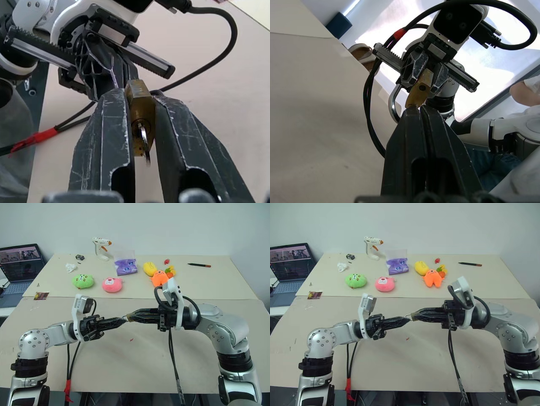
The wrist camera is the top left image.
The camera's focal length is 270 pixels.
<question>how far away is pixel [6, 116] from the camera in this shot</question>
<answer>82.5 cm, roughly.</answer>
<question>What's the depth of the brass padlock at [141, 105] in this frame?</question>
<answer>9.2 cm from the camera.</answer>
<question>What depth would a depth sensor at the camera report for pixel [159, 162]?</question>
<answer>Pixel [159, 162] sits about 8.4 cm away.</answer>
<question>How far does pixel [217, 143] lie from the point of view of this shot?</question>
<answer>7.1 cm.</answer>
